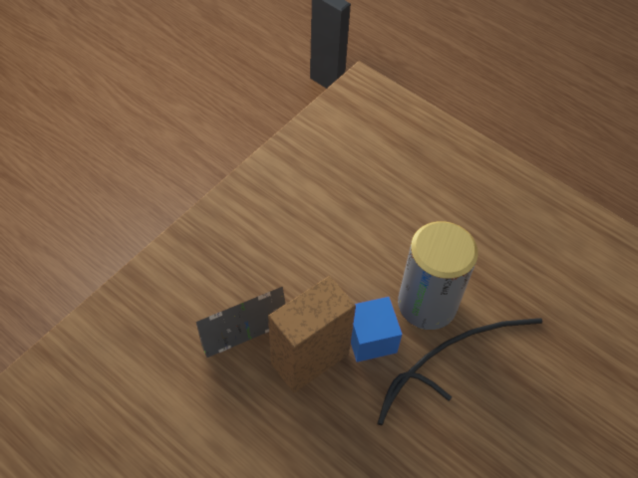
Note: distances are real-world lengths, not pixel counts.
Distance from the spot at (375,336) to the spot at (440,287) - 0.085 m
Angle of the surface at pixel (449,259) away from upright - 90°
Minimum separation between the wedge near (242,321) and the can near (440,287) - 0.122 m
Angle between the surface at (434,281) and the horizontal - 89°
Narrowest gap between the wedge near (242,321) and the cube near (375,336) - 0.061 m
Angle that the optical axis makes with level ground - 57°
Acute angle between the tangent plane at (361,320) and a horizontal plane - 0°
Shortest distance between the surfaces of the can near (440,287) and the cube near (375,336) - 0.017 m
